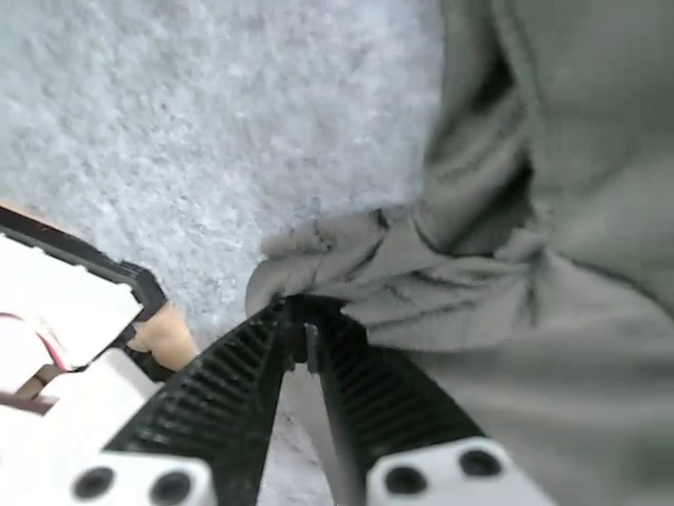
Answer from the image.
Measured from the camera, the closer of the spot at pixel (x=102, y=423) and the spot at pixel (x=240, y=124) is the spot at pixel (x=240, y=124).
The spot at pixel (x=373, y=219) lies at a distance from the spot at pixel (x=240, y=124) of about 3.5 centimetres.
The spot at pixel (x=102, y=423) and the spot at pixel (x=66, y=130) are 7.6 centimetres apart.
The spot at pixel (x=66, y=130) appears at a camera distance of 11.9 centimetres.
